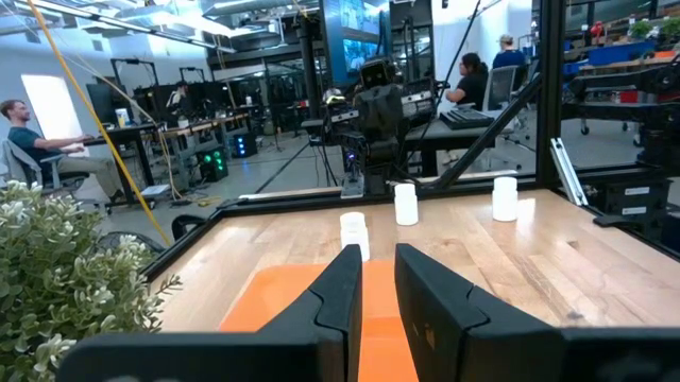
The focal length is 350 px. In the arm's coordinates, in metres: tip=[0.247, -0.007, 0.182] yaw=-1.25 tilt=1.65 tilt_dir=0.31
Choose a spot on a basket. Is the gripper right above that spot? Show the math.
Basket: at (278, 292)
Going straight down, the gripper lands: below the image
Gap right in the image ≈ -0.097 m
Gap up in the image ≈ 0.235 m
Image right, in the arm's axes = (cos(yaw), sin(yaw)) = (cos(-1.25), sin(-1.25)) = (0.315, -0.949)
Image up, in the arm's axes = (-sin(yaw), cos(yaw)) = (0.949, 0.315)
Move = gap right × image right + gap up × image up = -0.097 × (0.315, -0.949) + 0.235 × (0.949, 0.315) = (0.192, 0.166) m
New position = tip + move = (0.247, -0.007) + (0.192, 0.166) = (0.439, 0.159) m
Distance to move = √(0.192² + 0.166²) = 0.254 m
Lined up (within 0.02 m)? 0.254 ≥ 0.02, so no
